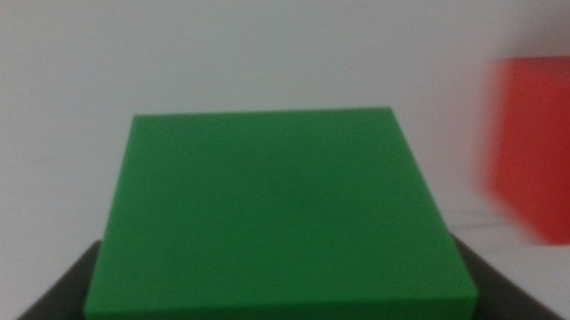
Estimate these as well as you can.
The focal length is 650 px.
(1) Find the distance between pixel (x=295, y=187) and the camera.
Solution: 11.3 cm
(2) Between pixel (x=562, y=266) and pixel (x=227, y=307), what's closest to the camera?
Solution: pixel (x=227, y=307)
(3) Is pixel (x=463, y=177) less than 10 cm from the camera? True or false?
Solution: false
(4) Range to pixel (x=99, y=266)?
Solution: 9.3 cm
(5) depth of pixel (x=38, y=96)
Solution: 22.3 cm
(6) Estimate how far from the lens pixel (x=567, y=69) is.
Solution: 20.5 cm
